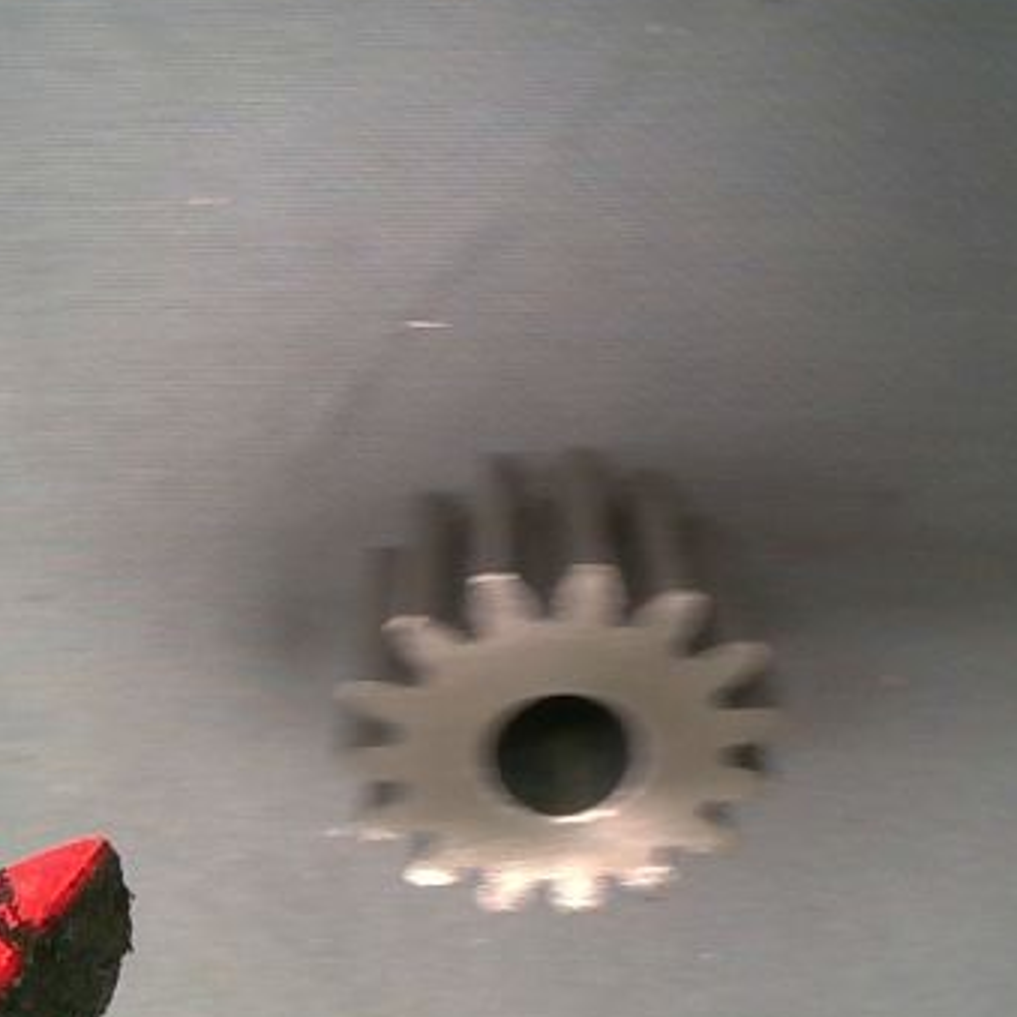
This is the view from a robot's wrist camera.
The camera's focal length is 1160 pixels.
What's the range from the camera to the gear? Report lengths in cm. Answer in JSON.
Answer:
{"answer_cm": 11.6}
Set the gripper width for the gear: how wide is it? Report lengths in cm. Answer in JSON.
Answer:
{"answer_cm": 3.9}
